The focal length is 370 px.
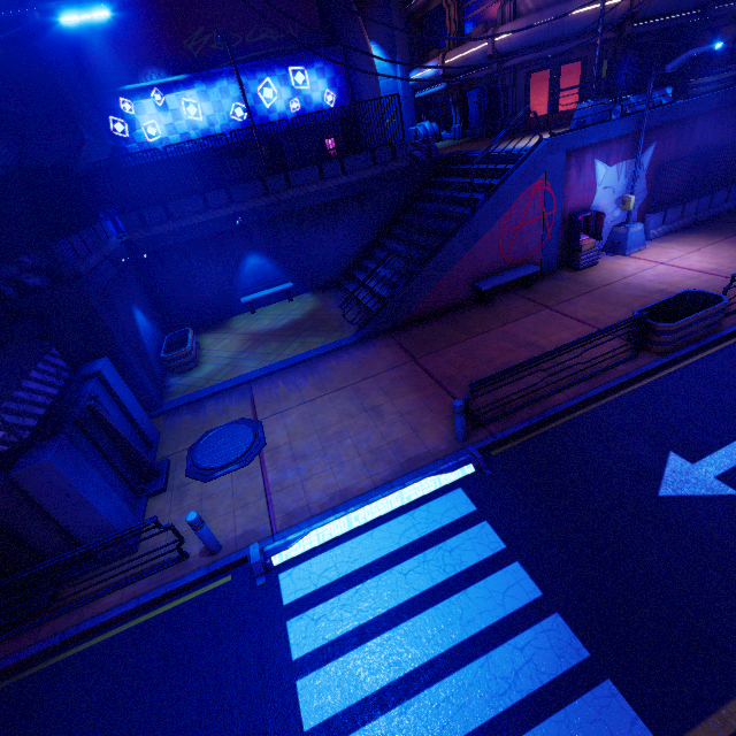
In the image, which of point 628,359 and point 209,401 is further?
point 209,401

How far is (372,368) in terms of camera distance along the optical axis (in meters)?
11.4

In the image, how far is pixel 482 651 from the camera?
5109 mm

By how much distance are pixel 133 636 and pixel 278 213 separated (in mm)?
14930

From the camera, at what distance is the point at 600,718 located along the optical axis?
14.3ft

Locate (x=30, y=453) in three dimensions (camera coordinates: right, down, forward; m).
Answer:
(-5.74, 1.46, 6.26)

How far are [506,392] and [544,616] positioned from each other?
4967 millimetres

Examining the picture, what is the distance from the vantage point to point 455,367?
34.5 ft

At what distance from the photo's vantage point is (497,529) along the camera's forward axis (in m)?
6.51

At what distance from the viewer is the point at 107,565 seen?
7.32 meters

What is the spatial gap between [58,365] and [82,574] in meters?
4.38

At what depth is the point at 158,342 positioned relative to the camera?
46.8ft

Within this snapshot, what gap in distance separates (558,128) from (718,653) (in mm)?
20714

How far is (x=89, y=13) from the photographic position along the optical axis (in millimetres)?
5965

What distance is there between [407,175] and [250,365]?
11559 mm

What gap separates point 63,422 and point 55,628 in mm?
3607

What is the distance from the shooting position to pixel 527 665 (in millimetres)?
4887

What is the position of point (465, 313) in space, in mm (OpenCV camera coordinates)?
(3470, -1951, 13141)

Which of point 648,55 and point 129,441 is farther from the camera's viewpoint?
point 648,55

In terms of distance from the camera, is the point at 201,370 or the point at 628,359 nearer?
the point at 628,359

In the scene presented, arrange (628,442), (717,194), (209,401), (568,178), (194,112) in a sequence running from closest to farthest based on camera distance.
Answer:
1. (628,442)
2. (209,401)
3. (568,178)
4. (717,194)
5. (194,112)

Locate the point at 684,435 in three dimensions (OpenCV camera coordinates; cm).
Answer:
(632, 134, 734)

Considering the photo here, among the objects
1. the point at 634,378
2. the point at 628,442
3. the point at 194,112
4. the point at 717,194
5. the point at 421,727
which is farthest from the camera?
the point at 194,112
